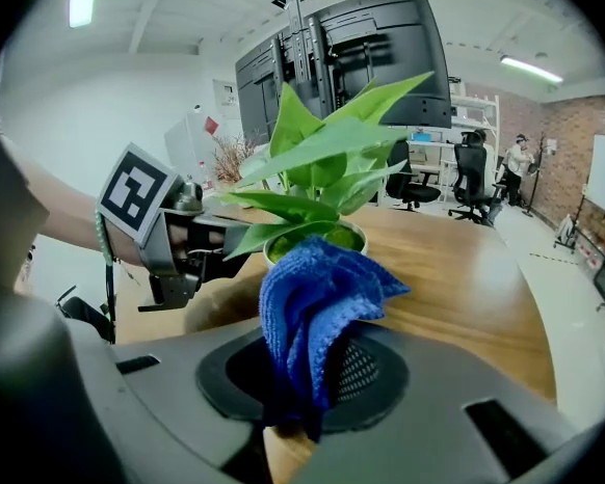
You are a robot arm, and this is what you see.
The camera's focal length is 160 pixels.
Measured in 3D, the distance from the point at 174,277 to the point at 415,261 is 0.301 meters.
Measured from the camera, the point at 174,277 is 0.123 meters away.
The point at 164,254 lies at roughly 0.103 meters from the camera.
